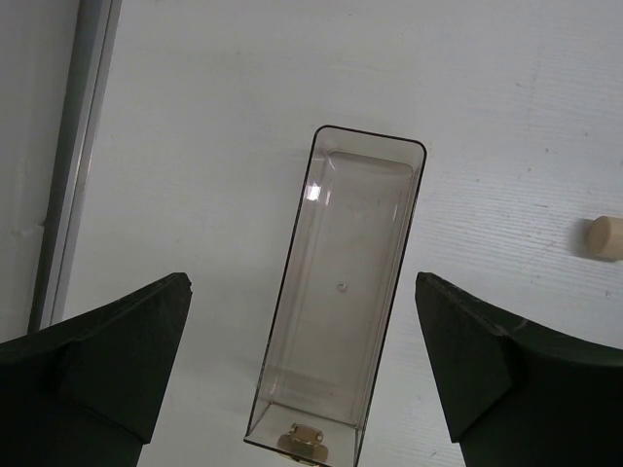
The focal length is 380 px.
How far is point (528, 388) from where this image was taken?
72 mm

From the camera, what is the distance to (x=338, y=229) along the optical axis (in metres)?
0.319

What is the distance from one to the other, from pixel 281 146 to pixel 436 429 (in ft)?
0.869

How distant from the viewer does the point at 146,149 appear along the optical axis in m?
0.348

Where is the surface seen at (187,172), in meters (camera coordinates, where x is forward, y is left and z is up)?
(0.341, 0.114, 0.060)

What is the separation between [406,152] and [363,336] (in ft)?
0.491

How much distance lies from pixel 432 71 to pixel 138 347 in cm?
30.4

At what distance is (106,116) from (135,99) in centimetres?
3.3

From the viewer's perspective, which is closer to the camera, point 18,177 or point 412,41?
point 412,41

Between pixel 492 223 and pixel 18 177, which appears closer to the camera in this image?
pixel 492 223

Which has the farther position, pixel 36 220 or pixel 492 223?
pixel 36 220

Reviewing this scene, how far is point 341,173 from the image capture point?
32.1cm

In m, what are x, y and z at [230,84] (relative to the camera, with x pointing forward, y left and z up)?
(0.339, 0.075, 0.138)

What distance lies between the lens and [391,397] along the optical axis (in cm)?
30.7

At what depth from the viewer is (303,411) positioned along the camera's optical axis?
316 millimetres

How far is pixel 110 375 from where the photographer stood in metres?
0.095

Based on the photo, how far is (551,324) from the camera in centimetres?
29.1

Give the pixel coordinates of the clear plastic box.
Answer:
(341, 292)
